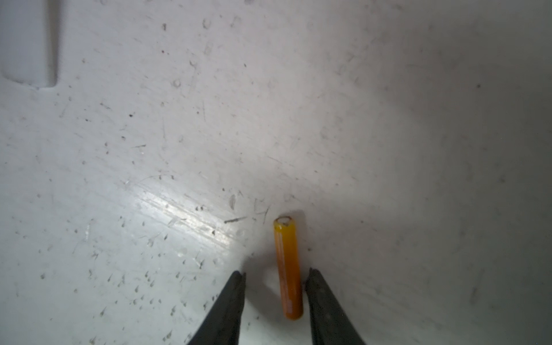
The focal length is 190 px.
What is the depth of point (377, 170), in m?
0.091
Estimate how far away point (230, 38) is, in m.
0.087
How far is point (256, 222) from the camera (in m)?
0.095
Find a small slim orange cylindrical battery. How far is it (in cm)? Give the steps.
Location: (284, 224)
Edge pixels: (283, 216), (294, 319)
Size in the image = sqrt((294 - 283)**2 + (319 - 216)**2) = 104 px
Actual size ~ 4.7 cm
Distance = focal length * actual size / size in the image = 190 * 4.7 / 104 = 8.6 cm
